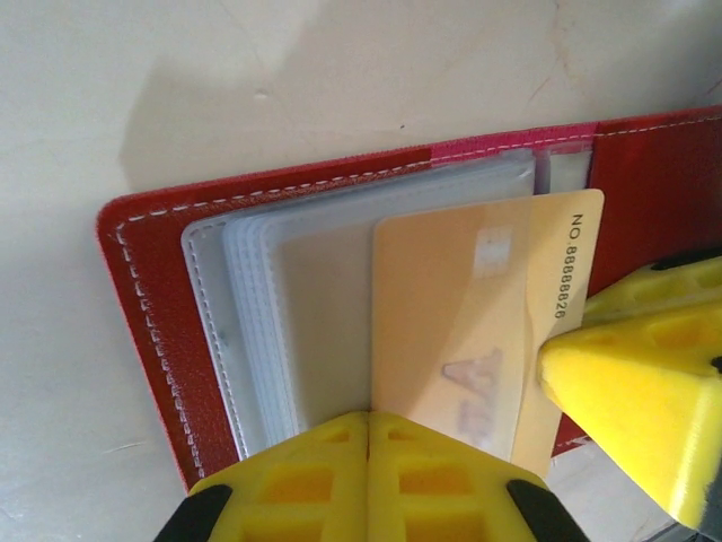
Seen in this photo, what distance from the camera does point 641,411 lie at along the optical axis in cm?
8.5

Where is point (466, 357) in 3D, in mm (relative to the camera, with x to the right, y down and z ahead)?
(23, 19, 96)

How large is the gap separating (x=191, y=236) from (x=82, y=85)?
0.98 inches

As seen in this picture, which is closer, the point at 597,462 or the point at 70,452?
the point at 70,452

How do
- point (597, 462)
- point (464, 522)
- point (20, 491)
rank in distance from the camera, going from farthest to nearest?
point (597, 462)
point (20, 491)
point (464, 522)

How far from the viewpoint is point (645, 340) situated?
0.298 feet

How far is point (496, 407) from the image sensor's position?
0.107 metres

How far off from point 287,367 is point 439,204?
40 millimetres

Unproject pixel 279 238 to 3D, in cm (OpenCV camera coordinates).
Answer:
(-1.3, -0.5, 7.0)

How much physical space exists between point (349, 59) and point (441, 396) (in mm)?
70

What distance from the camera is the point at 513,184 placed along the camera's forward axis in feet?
0.277

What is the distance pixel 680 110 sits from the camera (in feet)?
0.370

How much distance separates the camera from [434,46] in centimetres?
7.9

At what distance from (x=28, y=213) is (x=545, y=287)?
3.76 inches

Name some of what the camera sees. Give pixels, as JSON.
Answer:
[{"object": "clear sleeves", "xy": [306, 283]}]

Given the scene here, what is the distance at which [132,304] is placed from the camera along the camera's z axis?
0.071 m

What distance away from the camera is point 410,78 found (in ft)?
0.260

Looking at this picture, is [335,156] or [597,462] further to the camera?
[597,462]
